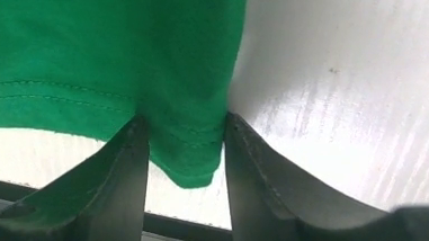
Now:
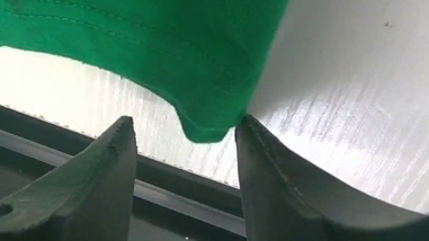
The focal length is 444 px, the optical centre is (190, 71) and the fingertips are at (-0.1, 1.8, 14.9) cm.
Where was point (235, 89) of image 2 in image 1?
[202, 143]
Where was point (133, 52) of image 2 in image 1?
[102, 116]
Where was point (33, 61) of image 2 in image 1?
[8, 135]
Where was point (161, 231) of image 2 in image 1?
out of view
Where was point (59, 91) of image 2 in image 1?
[40, 159]
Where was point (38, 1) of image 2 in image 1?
[4, 85]
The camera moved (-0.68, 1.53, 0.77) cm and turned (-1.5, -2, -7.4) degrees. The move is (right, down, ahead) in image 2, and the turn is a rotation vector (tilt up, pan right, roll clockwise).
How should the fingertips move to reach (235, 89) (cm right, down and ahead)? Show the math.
In image 1: (202, 143)
Lens distortion: small
Corrected for the turn = (202, 143) rotated by (1.5, 2, 7.4) degrees = (209, 133)
Parallax in y = 133 - 89 = 44 px
Pixels from centre = 133 - 71 = 62 px
Depth = (focal length · move down - pixels from centre · move ahead) / parallax = (444 · 1.53 - 62 · 0.77) / 44 = (679.32 - 47.74) / 44 = 631.58 / 44 = 14.4 cm
Right of the camera = (x - centre x) · depth / focal length = (235 - 190) · 14.4 / 444 = 1.5 cm
Down from the camera = (y - centre y) · depth / focal length = (89 - 71) · 14.4 / 444 = 0.6 cm
From the fingertips = (right, down, depth) - fingertips = (1.5, 0.6, 14.4) - (-0.1, 1.8, 14.9) = (1.6, -1.2, -0.5) cm
Would the fingertips close on that exact spot? maybe
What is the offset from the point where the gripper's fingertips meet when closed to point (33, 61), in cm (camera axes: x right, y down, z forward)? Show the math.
In image 1: (8, 135)
Lens distortion: small
Corrected for the turn = (8, 135) rotated by (1.5, 2, 7.4) degrees = (20, 100)
Parallax in y = 100 - 61 = 39 px
Pixels from centre = 100 - 71 = 29 px
Depth = (focal length · move down - pixels from centre · move ahead) / parallax = (444 · 1.53 - 29 · 0.77) / 39 = (679.32 - 22.33) / 39 = 656.99 / 39 = 16.8 cm
Right of the camera = (x - centre x) · depth / focal length = (33 - 190) · 16.8 / 444 = -5.9 cm
Down from the camera = (y - centre y) · depth / focal length = (61 - 71) · 16.8 / 444 = -0.4 cm
From the fingertips = (right, down, depth) - fingertips = (-5.9, -0.4, 16.8) - (-0.1, 1.8, 14.9) = (-5.8, -2.2, 1.9) cm
Would the fingertips close on that exact spot? no
